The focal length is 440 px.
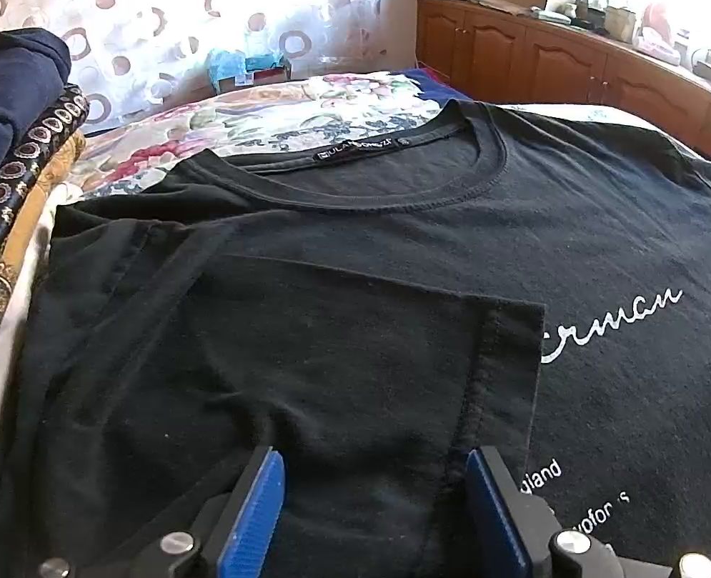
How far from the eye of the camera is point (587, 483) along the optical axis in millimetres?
111

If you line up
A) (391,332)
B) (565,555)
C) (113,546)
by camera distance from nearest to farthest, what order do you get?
(565,555) → (113,546) → (391,332)

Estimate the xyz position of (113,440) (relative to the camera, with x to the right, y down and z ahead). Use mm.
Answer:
(-78, 46, 119)

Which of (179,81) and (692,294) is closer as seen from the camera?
(692,294)

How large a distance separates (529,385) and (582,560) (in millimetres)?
83

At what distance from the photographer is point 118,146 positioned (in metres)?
0.994

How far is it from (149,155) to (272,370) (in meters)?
0.990

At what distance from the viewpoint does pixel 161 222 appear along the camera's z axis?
0.197 metres

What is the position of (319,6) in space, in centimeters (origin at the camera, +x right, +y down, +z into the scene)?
(-17.6, -127.8, 167.3)

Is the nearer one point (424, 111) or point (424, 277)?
point (424, 277)

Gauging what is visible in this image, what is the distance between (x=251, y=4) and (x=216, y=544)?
2.019m

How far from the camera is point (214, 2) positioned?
149.3 centimetres

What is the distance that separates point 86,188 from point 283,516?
0.999 metres

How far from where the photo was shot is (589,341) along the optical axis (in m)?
0.153

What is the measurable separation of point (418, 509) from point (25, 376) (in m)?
0.143

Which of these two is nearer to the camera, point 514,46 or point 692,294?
point 692,294

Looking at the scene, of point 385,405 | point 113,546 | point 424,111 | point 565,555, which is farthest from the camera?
point 424,111

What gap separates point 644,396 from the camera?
0.133 metres

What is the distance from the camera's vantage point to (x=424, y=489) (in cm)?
11.2

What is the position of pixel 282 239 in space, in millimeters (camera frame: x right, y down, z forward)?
(-33, -23, 196)

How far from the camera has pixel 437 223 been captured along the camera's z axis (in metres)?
0.205

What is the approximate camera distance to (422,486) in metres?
0.113

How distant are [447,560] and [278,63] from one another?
1.936m
